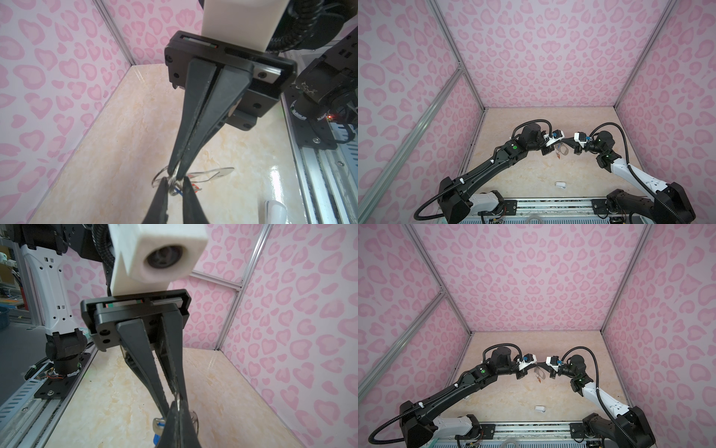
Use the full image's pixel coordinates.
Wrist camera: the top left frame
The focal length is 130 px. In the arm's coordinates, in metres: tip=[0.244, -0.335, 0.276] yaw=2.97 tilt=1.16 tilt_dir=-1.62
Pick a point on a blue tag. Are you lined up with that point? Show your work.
Blue tag: pixel (179, 191)
Going straight down, the gripper lands at: (173, 184)
Offset right in the image ≈ 0.005 m
Offset up in the image ≈ -0.004 m
Image right, in the arm's axes = (cos(yaw), sin(yaw)) = (cos(2.97), sin(2.97)) = (-0.985, 0.171)
Image up, in the arm's axes = (-sin(yaw), cos(yaw)) = (-0.171, -0.985)
Move = offset right × image right + offset up × image up = 0.005 × (-0.985, 0.171) + (-0.004) × (-0.171, -0.985) = (-0.004, 0.005) m
New position = tip + move = (0.244, -0.335) + (-0.004, 0.005) = (0.240, -0.330) m
Length of the move = √((-0.004)² + 0.005²) = 0.006 m
Lined up (within 0.02 m)? 0.006 < 0.02, so yes
